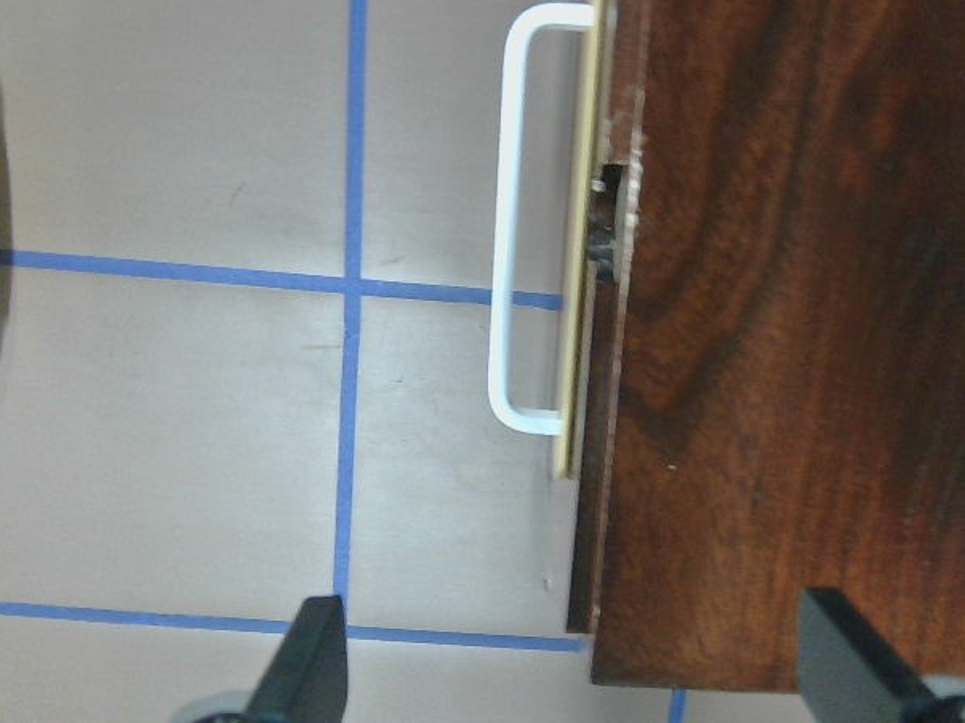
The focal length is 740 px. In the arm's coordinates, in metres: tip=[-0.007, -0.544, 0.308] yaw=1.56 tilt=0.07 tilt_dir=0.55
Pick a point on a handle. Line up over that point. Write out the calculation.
Handle: pixel (548, 15)
Where the gripper would land: (528, 420)
Gap right in the picture ≈ 0.010 m
Gap up in the picture ≈ 0.156 m
Picture right, in the arm's axes = (cos(yaw), sin(yaw)) = (cos(1.56), sin(1.56)) = (0.011, 1.000)
Picture up, in the arm's axes = (-sin(yaw), cos(yaw)) = (-1.000, 0.011)
Move = gap right × picture right + gap up × picture up = 0.010 × (0.011, 1.000) + 0.156 × (-1.000, 0.011) = (-0.156, 0.012) m
Goal = tip + move = (-0.007, -0.544) + (-0.156, 0.012) = (-0.163, -0.532) m
Distance to move = √((-0.156)² + 0.012²) = 0.156 m
Lined up to begin with (within 0.02 m)? 0.156 ≥ 0.02, so no
